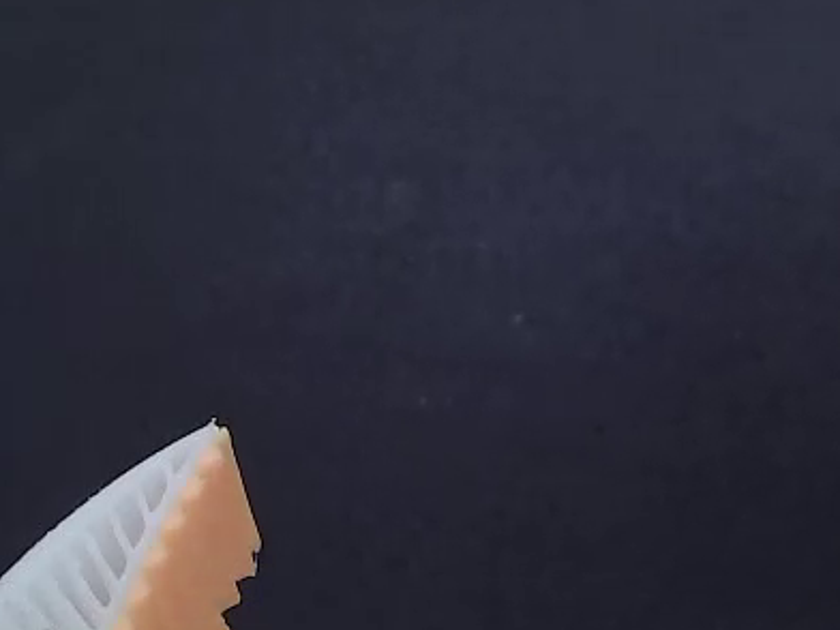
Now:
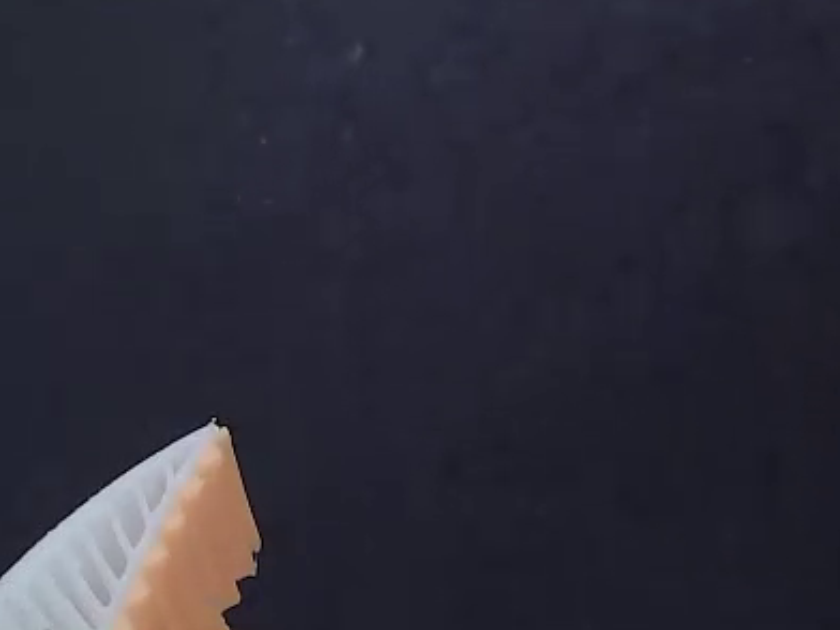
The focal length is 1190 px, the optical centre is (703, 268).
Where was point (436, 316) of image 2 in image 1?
[585, 610]
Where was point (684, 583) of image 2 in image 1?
out of view
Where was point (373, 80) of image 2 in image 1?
[534, 352]
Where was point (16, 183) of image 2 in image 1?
[132, 379]
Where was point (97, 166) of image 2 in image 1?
[226, 383]
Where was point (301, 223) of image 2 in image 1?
[448, 493]
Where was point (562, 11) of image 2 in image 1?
[736, 308]
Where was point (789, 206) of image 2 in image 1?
out of view
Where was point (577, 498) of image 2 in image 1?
out of view
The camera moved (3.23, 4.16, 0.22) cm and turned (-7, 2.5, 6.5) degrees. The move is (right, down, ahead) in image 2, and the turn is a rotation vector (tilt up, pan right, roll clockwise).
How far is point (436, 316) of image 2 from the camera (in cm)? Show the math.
Same point in image 1: (585, 610)
Lens distortion: too large to triangulate
Depth ≈ 28.8 cm
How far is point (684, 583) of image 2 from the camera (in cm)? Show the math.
Same point in image 1: out of view, so can't triangulate
Depth ≈ 26.3 cm
